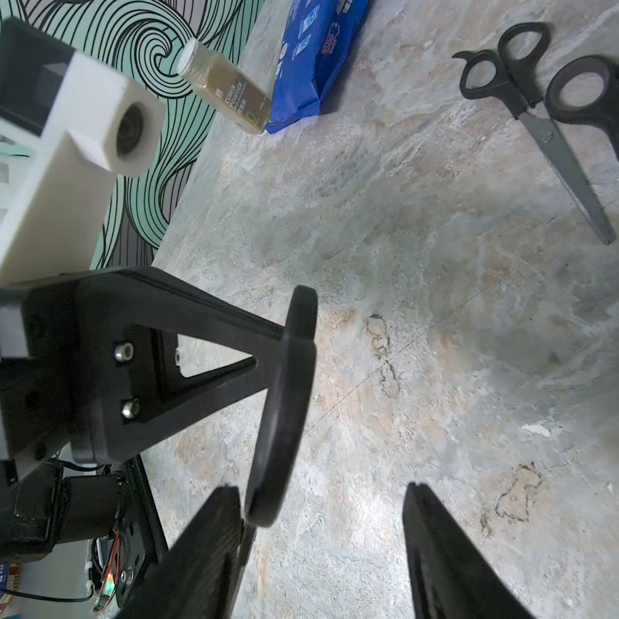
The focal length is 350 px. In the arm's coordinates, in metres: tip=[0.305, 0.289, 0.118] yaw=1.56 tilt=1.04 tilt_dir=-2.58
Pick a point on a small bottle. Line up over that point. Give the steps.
Small bottle: pixel (218, 80)
Going straight down, the gripper lands at: (471, 476)
Gap right in the picture ~ -0.194 m
Gap up in the picture ~ 0.356 m
Picture right, in the arm's axes = (cos(yaw), sin(yaw)) = (cos(1.56), sin(1.56)) = (0.011, 1.000)
Picture up, in the arm's axes = (-sin(yaw), cos(yaw)) = (-1.000, 0.011)
Move = gap right * picture right + gap up * picture up = -0.194 * (0.011, 1.000) + 0.356 * (-1.000, 0.011) = (-0.358, -0.190) m
Goal = tip + move = (0.305, 0.289) + (-0.358, -0.190) = (-0.053, 0.099) m
Length of the move = sqrt((-0.358)**2 + (-0.190)**2) = 0.405 m
Lined up to begin with (within 0.02 m)? 0.405 >= 0.02, so no
